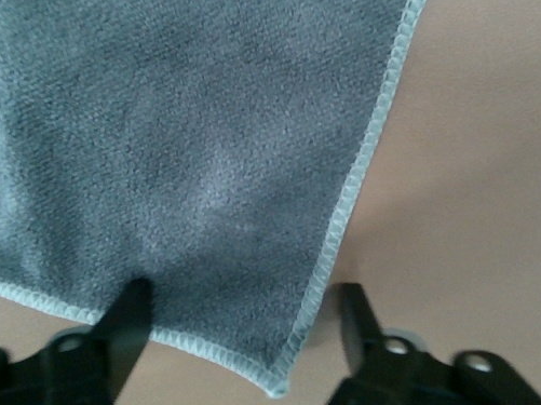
How big is the gap between the gripper tips and the fuzzy grey-blue microfibre towel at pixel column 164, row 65?
A. 5.0 cm
B. 9.5 cm
C. 17.9 cm
B
